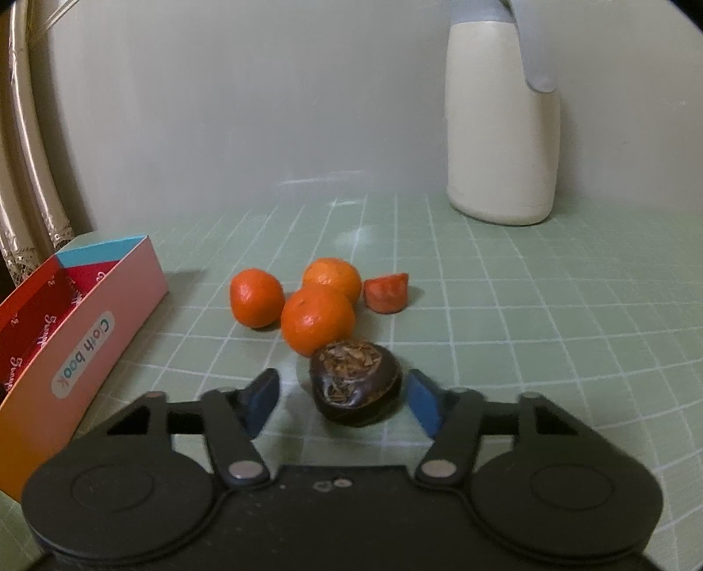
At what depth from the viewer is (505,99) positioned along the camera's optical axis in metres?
0.226

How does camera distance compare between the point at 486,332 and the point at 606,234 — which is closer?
the point at 486,332

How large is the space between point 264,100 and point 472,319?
1.292 ft

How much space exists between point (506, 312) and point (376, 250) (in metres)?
0.129

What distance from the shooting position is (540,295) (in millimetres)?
210

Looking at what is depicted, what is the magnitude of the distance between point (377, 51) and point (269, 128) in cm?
18.5

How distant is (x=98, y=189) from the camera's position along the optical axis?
51.3 centimetres

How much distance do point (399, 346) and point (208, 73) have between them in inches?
18.20

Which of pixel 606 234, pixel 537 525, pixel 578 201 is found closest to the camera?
pixel 537 525

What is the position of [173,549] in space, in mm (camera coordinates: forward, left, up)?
(33, 25, -38)

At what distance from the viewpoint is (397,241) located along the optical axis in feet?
0.972

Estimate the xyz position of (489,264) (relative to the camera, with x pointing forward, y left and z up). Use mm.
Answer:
(250, -120, 27)

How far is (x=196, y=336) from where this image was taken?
21.9 centimetres

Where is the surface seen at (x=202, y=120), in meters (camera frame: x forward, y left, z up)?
(0.414, 0.216, 0.270)

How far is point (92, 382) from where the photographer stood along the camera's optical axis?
17.2 cm

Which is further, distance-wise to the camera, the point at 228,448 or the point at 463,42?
the point at 463,42

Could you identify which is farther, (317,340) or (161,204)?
(161,204)

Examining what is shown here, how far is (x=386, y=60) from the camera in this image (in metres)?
0.332

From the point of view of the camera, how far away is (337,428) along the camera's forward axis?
151mm

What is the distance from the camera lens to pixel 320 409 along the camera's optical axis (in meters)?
0.148

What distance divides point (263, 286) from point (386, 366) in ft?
0.318

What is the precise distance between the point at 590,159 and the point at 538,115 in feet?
0.689

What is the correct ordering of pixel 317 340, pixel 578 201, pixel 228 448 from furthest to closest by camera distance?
pixel 578 201
pixel 317 340
pixel 228 448
